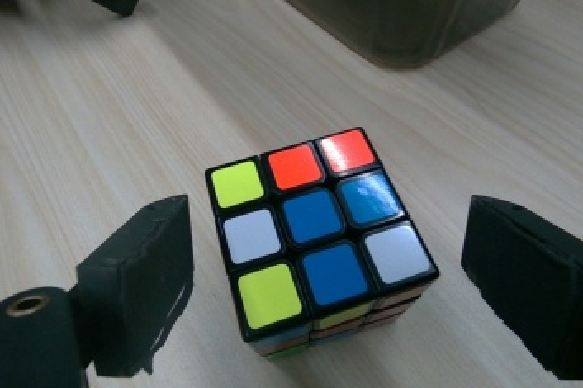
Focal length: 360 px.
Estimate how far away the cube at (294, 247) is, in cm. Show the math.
True span ≈ 5.4 cm
Endpoints: (225, 269), (407, 214)
Apparent span = sqrt((407 - 225)^2 + (269 - 214)^2) = 190 px
Depth = focal length * true span / apparent span = 360 * 5.4 / 190 = 10.2 cm
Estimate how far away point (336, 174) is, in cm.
11.3
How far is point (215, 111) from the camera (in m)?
0.21
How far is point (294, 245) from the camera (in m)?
0.10
